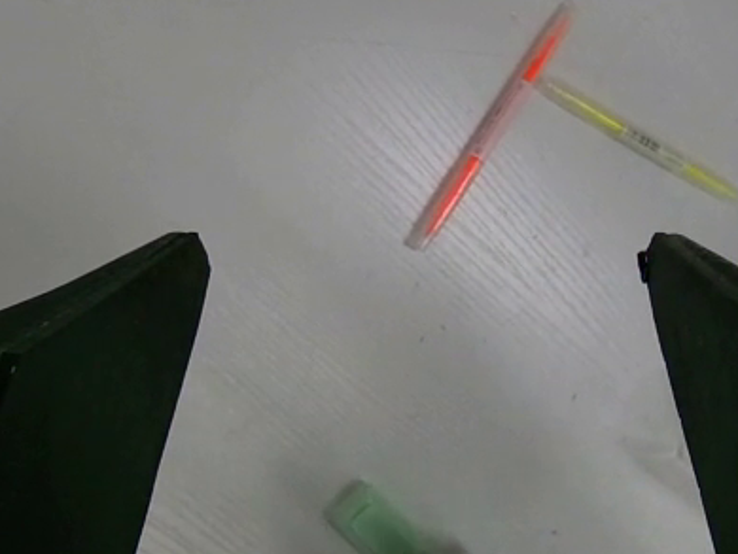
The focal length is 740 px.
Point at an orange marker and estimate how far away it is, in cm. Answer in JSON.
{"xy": [451, 190], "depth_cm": 37.4}
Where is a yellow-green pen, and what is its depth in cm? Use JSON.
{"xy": [559, 91], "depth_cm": 39.8}
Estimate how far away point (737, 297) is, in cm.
10.5
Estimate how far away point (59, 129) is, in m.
0.307
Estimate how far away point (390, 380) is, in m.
0.364
